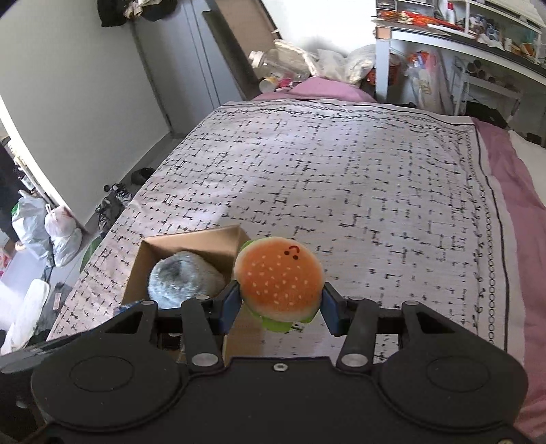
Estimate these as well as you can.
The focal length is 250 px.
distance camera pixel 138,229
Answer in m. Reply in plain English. The camera sees pixel 138,229 at a depth of 0.452 metres.
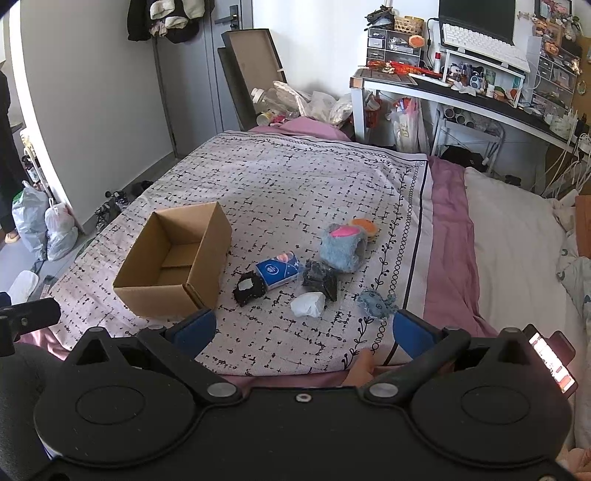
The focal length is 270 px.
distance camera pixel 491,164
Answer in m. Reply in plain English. The camera sees pixel 491,164 at a depth of 0.955 metres.
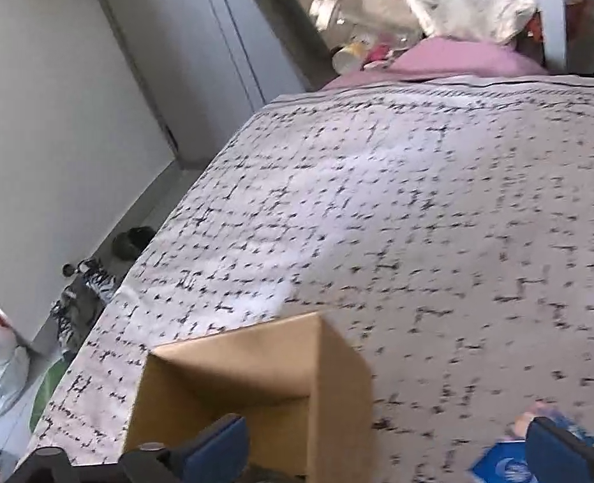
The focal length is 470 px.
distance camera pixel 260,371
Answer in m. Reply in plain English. The camera sees pixel 260,371 at a depth of 0.343 metres.
